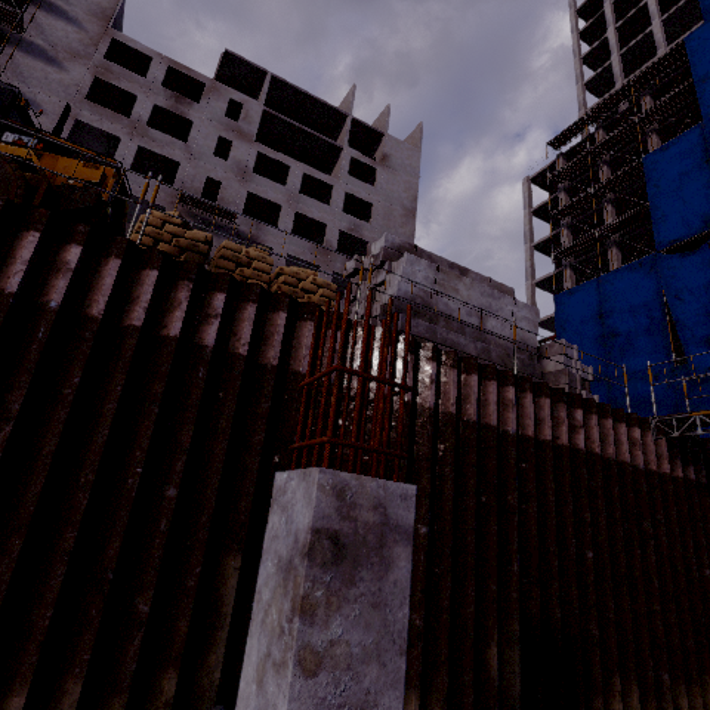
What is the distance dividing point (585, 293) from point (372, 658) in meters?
37.8

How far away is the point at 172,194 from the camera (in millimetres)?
32447

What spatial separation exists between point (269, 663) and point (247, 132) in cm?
4051

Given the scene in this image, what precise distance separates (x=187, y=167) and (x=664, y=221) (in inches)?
1299

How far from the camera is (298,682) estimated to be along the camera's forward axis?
209 cm

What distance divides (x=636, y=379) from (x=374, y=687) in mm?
33246

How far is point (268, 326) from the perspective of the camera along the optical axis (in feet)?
24.4

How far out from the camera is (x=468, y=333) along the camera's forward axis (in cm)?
1045

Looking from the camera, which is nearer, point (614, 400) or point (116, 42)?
point (614, 400)

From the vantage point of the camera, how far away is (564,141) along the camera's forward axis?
43.3m

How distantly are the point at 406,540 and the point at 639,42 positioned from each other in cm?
5957

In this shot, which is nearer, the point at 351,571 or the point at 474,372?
the point at 351,571

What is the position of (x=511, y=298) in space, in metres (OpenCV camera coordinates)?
(3.75, -1.39, 11.48)

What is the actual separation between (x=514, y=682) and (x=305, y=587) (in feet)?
25.0

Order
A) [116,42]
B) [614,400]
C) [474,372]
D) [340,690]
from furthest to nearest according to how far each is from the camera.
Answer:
[116,42] > [614,400] > [474,372] > [340,690]

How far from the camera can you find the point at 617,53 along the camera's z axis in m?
46.6

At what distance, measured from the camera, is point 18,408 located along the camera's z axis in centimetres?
547

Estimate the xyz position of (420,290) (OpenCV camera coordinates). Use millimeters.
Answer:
(1391, -1382, 10061)

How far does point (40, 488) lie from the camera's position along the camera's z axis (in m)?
5.39

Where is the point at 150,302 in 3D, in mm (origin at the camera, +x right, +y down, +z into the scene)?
(-2876, -743, 6532)

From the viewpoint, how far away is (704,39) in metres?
32.2

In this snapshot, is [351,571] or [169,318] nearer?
[351,571]

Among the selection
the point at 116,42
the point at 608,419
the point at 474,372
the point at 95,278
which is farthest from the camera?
the point at 116,42
